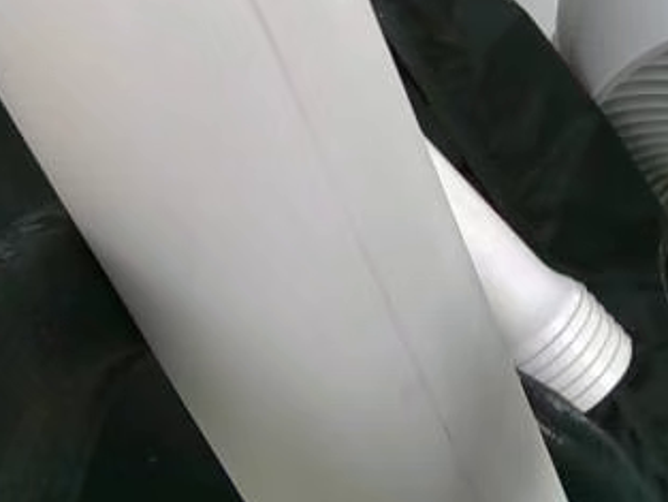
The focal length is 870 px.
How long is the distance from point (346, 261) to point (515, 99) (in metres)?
0.39

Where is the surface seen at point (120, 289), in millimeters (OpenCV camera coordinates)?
(-20, 3, 81)

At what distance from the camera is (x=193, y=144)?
68 millimetres

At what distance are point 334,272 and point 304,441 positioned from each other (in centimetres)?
1.8

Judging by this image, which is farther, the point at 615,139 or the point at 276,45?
the point at 615,139

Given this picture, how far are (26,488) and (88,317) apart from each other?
1.6 cm

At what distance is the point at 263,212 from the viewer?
7.2cm

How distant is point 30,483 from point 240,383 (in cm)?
2.0

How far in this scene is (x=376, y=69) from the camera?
0.07 meters

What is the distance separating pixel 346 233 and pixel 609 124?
449mm

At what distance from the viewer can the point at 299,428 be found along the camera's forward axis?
0.272 feet

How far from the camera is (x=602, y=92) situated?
0.49 metres

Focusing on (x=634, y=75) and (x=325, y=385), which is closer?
(x=325, y=385)

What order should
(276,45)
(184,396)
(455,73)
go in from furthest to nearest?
(455,73)
(184,396)
(276,45)

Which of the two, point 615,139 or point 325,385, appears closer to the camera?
point 325,385

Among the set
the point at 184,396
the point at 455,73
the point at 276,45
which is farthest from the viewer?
the point at 455,73

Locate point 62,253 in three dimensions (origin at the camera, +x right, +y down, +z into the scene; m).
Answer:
(-0.025, 0.000, 0.079)

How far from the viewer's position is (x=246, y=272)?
7.4 centimetres

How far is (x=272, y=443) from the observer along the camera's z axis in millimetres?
85

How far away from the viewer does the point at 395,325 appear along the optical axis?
3.24 inches

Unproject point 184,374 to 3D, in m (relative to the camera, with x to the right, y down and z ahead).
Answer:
(-0.014, 0.012, 0.084)

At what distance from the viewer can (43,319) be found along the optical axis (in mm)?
75
